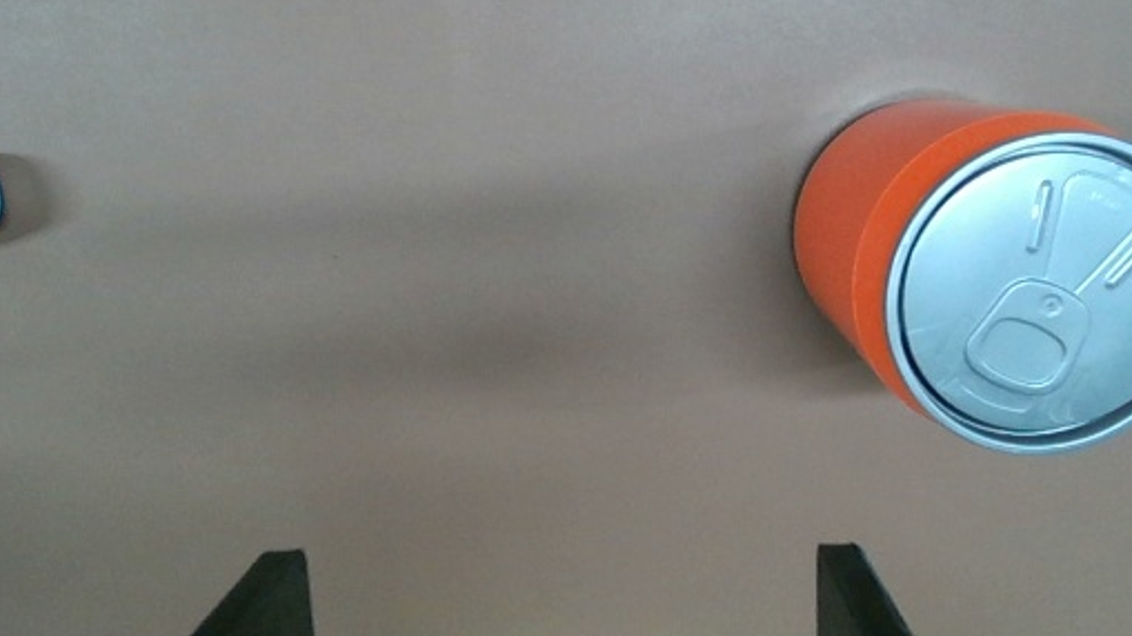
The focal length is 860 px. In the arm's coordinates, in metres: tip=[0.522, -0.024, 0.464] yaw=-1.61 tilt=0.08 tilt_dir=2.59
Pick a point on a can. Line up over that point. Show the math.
Can: pixel (1013, 263)
Going straight down, the gripper lands at: (626, 206)
Error right in the picture ≈ 0.195 m
Error up in the picture ≈ 0.000 m
Picture right, in the arm's axes = (cos(yaw), sin(yaw)) = (cos(-1.61), sin(-1.61)) = (-0.039, -0.999)
Picture up, in the arm's axes = (-sin(yaw), cos(yaw)) = (0.999, -0.039)
Move = error right × picture right + error up × picture up = 0.195 × (-0.039, -0.999) + 0.000 × (0.999, -0.039) = (-0.008, -0.195) m
Target = tip + move = (0.522, -0.024) + (-0.008, -0.195) = (0.514, -0.219) m
Length of the move = √((-0.008)² + (-0.195)²) = 0.195 m
Lined up already (within 0.02 m)? 0.195 ≥ 0.02, so no
